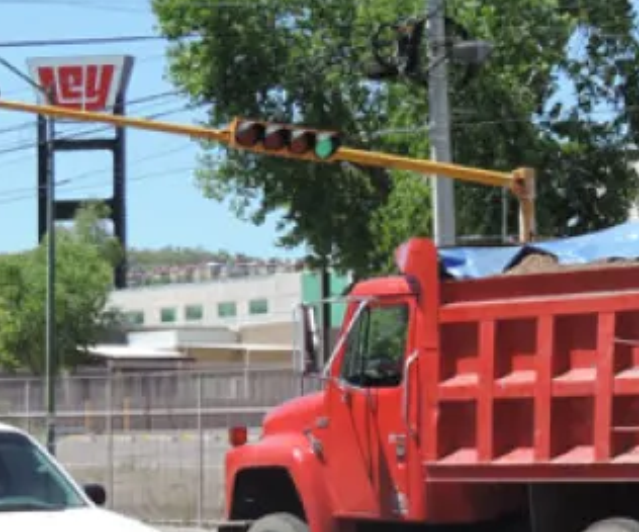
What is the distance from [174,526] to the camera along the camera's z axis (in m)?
38.3

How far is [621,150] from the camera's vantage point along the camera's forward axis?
50.7 m

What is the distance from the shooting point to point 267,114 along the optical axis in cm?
5244

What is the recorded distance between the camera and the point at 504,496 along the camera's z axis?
51.1 ft

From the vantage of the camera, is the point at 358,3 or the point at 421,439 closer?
the point at 421,439

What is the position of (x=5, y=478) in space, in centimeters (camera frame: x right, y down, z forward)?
(-192, 130, 1472)

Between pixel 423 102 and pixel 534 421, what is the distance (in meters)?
35.1

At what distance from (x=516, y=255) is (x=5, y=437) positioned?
3439 mm

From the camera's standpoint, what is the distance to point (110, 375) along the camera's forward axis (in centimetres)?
4081

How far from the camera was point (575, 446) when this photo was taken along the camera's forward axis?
1437 cm

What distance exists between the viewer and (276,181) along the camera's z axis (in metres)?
53.9

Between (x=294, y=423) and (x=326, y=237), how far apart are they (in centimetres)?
3740

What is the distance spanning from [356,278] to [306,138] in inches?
1036

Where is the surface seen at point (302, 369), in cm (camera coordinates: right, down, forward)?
(-12, 72, 1682)

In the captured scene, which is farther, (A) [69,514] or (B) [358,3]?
(B) [358,3]

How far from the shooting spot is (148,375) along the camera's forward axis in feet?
131

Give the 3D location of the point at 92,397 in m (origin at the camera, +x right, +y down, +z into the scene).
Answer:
(-3.94, 2.28, 41.72)

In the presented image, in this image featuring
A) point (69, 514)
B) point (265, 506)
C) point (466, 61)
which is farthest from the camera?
point (466, 61)

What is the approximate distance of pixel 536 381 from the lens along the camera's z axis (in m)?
14.6

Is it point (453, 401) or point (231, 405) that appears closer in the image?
point (453, 401)

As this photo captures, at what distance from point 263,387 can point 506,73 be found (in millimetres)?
11873

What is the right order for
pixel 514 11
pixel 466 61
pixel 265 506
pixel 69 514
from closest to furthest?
pixel 69 514
pixel 265 506
pixel 466 61
pixel 514 11

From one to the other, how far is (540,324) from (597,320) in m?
0.48
